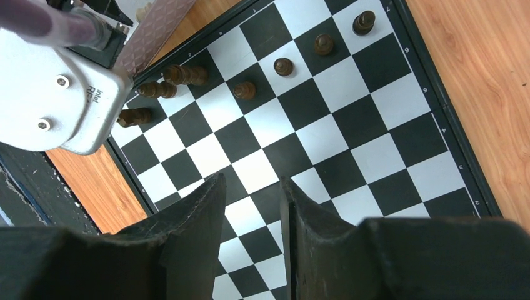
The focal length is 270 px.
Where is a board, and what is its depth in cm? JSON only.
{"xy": [347, 126], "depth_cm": 23.5}
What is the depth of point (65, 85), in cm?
10.4
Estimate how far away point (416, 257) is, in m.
0.031
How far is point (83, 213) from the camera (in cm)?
35.3
